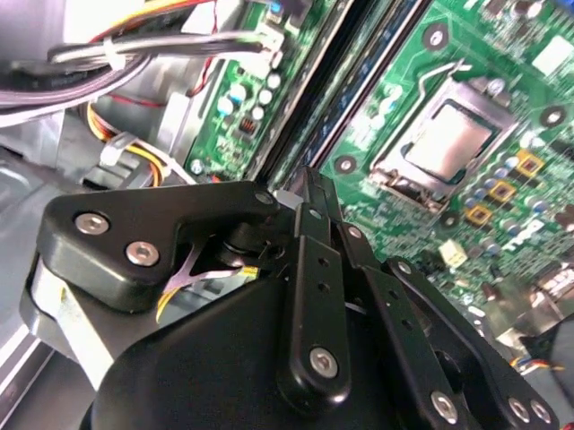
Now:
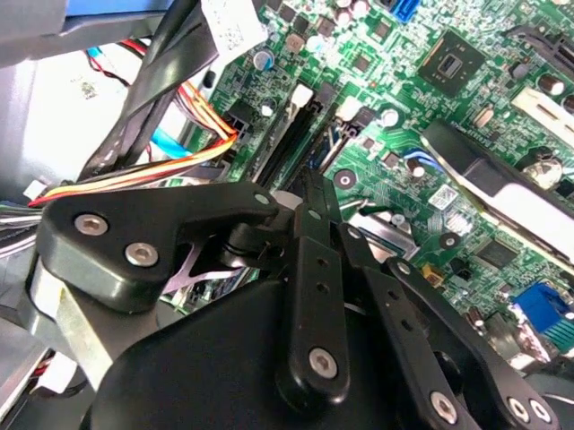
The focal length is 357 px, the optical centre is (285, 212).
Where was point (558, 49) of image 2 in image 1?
out of view
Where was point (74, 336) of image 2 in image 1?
on the gripper
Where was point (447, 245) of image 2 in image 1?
[549, 121]
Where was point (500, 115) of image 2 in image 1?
out of view
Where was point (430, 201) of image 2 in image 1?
[537, 61]
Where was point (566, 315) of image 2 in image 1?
out of view
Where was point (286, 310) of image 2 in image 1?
on the gripper
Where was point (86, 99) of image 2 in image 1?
out of view
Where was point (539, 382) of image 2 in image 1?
out of view
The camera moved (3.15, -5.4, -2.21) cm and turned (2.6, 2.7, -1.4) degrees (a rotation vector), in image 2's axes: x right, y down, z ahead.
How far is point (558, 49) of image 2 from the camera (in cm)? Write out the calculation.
Match in image 1: out of view, so can't triangulate
Depth ≈ 14.5 cm
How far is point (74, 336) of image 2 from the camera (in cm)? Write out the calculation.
Match in image 1: it moves with the camera, so can't triangulate
Depth ≈ 7.1 cm
